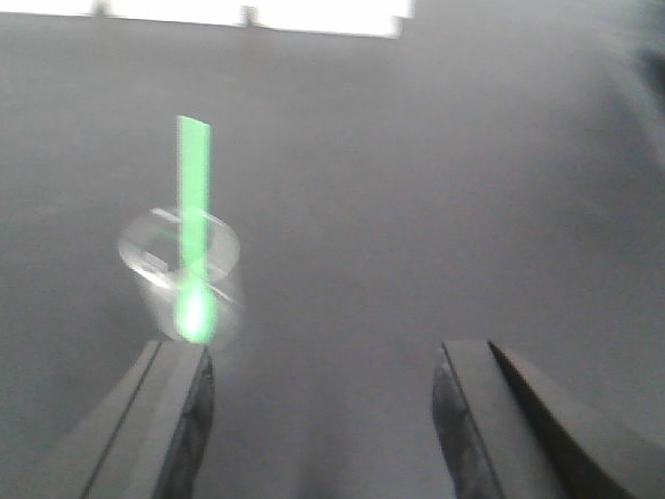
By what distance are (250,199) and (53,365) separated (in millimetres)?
159

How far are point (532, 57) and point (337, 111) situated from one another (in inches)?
8.35

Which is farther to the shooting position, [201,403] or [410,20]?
[410,20]

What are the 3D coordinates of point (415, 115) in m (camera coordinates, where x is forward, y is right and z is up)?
(0.455, 0.069, 0.112)

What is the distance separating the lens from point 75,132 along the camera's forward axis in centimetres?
42.8

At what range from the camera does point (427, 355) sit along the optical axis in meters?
0.30

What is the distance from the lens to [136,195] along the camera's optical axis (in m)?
0.38

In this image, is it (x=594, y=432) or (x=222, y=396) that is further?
(x=222, y=396)

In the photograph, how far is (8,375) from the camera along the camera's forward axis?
287mm

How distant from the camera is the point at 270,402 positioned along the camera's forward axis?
283mm

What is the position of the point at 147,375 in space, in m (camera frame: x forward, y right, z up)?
(0.097, -0.032, -0.022)

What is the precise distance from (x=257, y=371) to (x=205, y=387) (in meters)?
0.20

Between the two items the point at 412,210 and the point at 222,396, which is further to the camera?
the point at 412,210

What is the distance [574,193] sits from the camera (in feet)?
1.32

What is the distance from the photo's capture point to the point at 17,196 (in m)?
0.38

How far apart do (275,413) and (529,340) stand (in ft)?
0.49

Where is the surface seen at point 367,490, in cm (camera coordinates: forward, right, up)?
(25.6, 1.6, -11.0)

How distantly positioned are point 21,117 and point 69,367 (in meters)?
0.25

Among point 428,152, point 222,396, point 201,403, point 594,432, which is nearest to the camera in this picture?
point 594,432

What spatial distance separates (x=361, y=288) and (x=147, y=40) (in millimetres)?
360

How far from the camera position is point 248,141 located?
42.5 cm

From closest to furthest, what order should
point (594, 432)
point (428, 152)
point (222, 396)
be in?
point (594, 432), point (222, 396), point (428, 152)

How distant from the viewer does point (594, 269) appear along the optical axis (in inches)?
14.00
